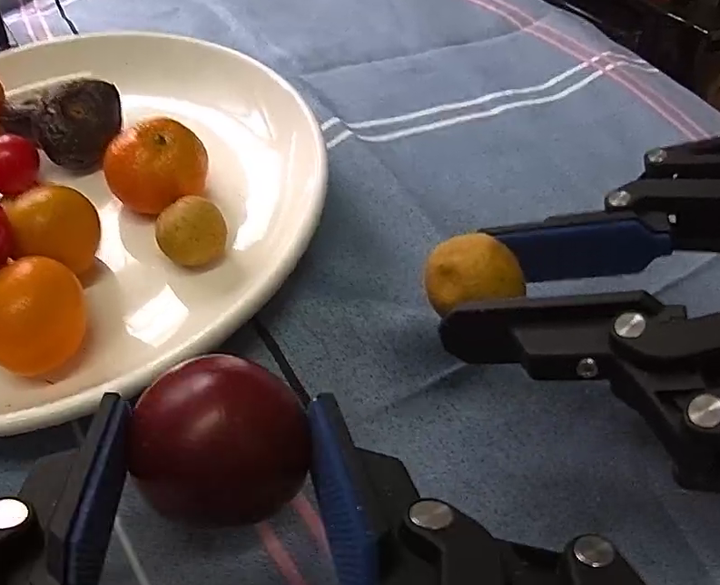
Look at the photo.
### Between the dark red plum @ (219, 437) and pixel (369, 110), what's closest to the camera?
the dark red plum @ (219, 437)

### Pixel (590, 306) vs pixel (420, 452): is the first one nearer the camera? Reply YES or NO.
YES

### Given 40 centimeters, is pixel (68, 208) nearer the camera than that? Reply YES or NO.
YES

### Give the depth of pixel (505, 379) relative to the camera.
19.4 centimeters

### Pixel (136, 443): less than 20 centimeters from camera? Reply YES or NO.
YES

